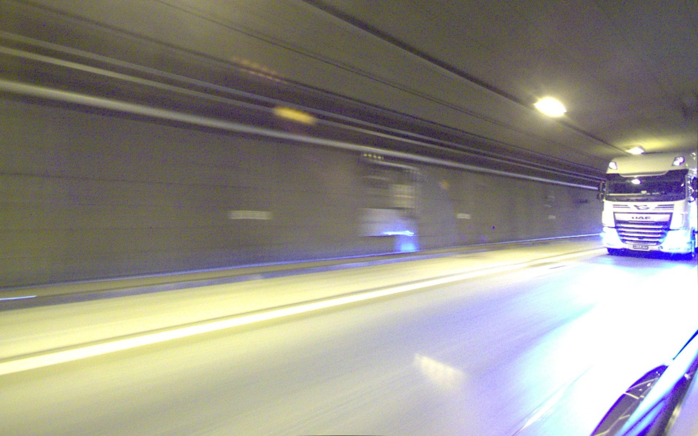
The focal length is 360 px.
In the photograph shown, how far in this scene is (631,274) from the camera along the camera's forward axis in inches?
360

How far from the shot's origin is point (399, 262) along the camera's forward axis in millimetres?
11085

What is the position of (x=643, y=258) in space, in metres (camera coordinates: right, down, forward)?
(10.31, 1.49, 12.43)

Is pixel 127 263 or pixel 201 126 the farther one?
pixel 201 126

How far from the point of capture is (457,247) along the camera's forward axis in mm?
14617

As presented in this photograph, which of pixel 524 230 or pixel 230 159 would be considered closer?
pixel 230 159

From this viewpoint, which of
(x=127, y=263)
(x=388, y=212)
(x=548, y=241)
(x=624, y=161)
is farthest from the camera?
(x=548, y=241)

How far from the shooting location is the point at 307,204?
10.5 metres

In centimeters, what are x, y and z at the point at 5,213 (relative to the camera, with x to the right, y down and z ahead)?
(-591, 0, 628)

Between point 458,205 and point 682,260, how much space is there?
7538mm

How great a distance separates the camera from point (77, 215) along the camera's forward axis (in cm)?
693

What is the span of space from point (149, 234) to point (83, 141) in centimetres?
213

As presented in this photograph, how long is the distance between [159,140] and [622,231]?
1587 cm

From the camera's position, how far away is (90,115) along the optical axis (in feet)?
23.4

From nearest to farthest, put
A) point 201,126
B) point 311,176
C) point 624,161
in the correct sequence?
point 201,126 < point 311,176 < point 624,161

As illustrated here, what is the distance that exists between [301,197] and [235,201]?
2041 mm

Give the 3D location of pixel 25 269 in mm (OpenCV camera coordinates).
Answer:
(-5705, 948, 6454)

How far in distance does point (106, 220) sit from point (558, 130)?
16164 millimetres

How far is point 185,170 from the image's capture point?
27.2ft

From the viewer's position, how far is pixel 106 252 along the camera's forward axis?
7.23 m

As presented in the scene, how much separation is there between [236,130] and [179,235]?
2.78 m

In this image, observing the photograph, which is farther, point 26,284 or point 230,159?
point 230,159

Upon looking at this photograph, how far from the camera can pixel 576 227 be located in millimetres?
24641
